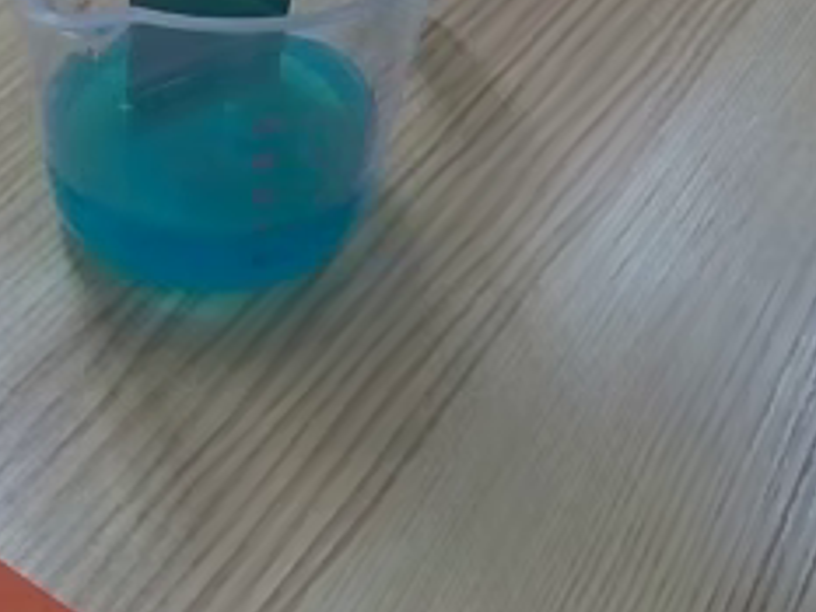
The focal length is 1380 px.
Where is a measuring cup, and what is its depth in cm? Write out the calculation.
Pixel: (232, 173)
Edge pixels: (33, 56), (425, 0)
Size in pixels = sqrt((425 - 33)**2 + (56 - 0)**2) = 396 px
Physical size ~ 7.6 cm
Distance = focal length * physical size / size in pixels = 1380 * 7.6 / 396 = 26.5 cm
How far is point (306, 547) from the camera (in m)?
0.266
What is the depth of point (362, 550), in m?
0.266
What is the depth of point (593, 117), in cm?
35.2
